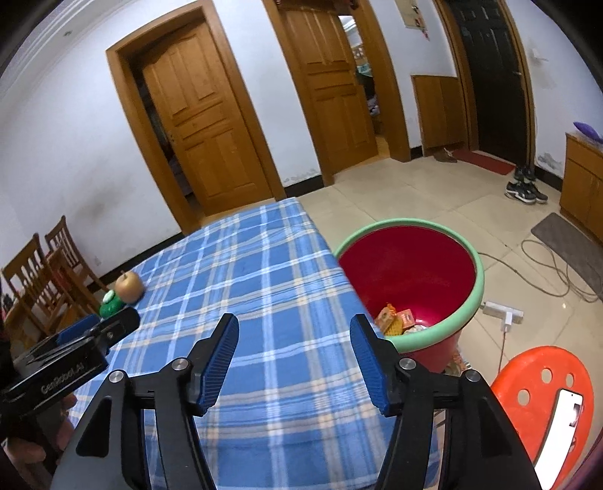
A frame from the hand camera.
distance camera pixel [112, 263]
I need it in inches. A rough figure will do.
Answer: 74
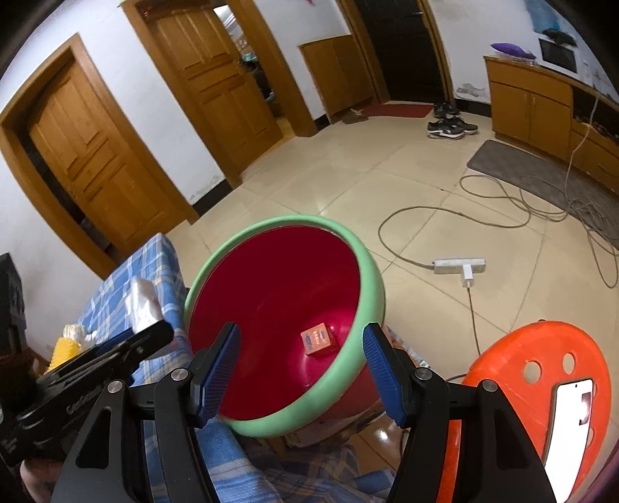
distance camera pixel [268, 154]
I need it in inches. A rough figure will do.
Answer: 83
